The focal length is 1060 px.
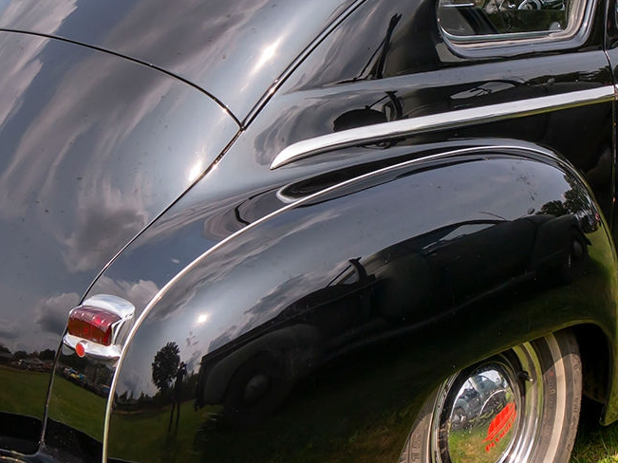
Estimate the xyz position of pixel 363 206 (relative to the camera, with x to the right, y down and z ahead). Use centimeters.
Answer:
(11, -5, 224)

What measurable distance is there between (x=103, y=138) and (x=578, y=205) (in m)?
1.16

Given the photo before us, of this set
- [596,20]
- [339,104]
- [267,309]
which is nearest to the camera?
[267,309]

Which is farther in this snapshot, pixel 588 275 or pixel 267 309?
pixel 588 275

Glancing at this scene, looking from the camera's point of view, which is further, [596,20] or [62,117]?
[596,20]

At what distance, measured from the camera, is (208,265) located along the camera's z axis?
2.08 m

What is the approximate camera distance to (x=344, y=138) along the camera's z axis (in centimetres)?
241

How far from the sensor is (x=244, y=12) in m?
2.44

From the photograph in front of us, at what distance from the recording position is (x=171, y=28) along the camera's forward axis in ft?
8.07

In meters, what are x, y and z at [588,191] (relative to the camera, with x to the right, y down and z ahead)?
(0.71, -0.10, 2.66)

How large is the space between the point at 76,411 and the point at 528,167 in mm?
1207

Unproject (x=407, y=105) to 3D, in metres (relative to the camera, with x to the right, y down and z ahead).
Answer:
(0.24, -0.30, 2.52)

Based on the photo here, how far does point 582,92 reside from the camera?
286 cm

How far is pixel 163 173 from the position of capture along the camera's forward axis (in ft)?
7.43

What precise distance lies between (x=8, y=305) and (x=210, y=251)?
456 mm

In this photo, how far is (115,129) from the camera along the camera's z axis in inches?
91.9

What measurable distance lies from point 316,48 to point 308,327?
2.29 ft

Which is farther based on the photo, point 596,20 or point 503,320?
point 596,20

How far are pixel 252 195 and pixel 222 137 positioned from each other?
0.16m

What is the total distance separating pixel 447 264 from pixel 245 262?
0.47 m

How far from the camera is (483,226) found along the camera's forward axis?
2370 mm

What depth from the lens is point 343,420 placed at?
2148mm

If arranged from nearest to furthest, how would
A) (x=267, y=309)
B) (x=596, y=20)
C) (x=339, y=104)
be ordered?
(x=267, y=309) < (x=339, y=104) < (x=596, y=20)
